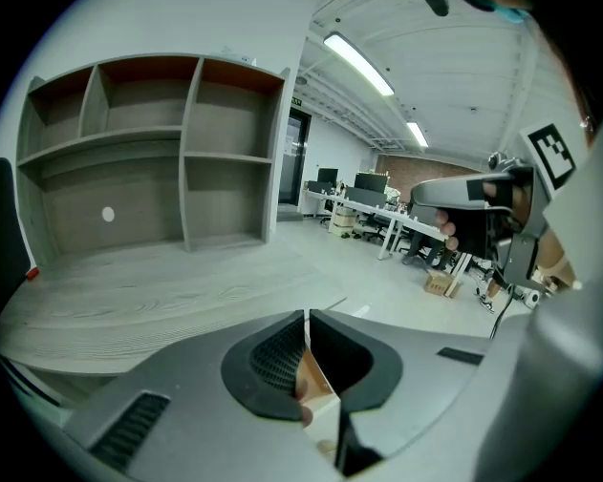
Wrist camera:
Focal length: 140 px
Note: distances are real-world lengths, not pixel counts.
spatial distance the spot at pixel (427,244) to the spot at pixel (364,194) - 1.42 m
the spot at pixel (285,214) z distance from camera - 3.45 m
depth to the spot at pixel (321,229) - 3.25 m
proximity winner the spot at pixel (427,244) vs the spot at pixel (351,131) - the spot at pixel (427,244)
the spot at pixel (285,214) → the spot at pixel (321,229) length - 0.96 m
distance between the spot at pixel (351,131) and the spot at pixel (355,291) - 4.13 m
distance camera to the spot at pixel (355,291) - 1.41 m
